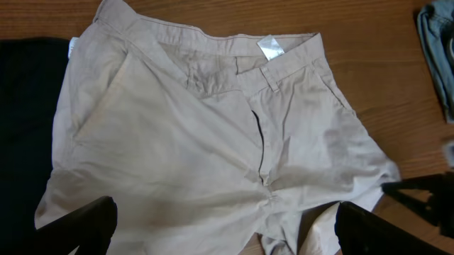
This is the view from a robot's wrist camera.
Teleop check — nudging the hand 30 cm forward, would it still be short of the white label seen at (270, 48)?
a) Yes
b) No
a)
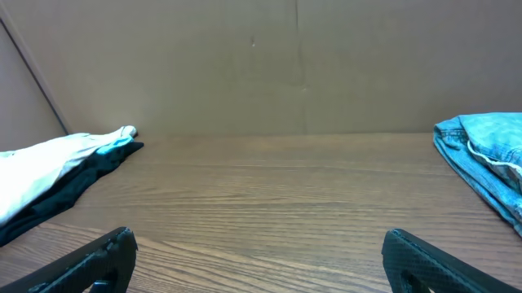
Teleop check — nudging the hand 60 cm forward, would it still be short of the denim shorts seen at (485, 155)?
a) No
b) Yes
a)
